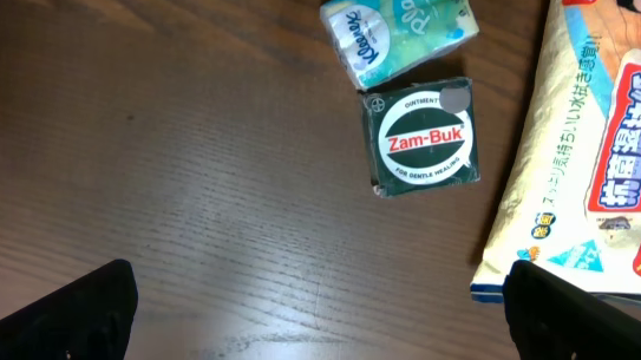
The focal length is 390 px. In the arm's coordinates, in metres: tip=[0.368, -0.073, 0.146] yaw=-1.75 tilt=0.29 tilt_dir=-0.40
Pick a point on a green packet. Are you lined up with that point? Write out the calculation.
Green packet: pixel (399, 19)
Going straight down, the gripper lands at: (300, 158)
Error right in the image ≈ 0.052 m
Error up in the image ≈ 0.082 m
Image right, in the arm's axes = (cos(yaw), sin(yaw)) = (cos(-1.75), sin(-1.75)) = (-0.178, -0.984)
Image up, in the arm's axes = (-sin(yaw), cos(yaw)) = (0.984, -0.178)
Move = error right · image right + error up · image up = 0.052 · (-0.178, -0.984) + 0.082 · (0.984, -0.178) = (0.071, -0.066) m
Target = tip + move = (0.368, -0.073) + (0.071, -0.066) = (0.439, -0.139) m
Distance to move = √(0.071² + (-0.066)²) = 0.097 m
Lined up (within 0.02 m)? 0.097 ≥ 0.02, so no
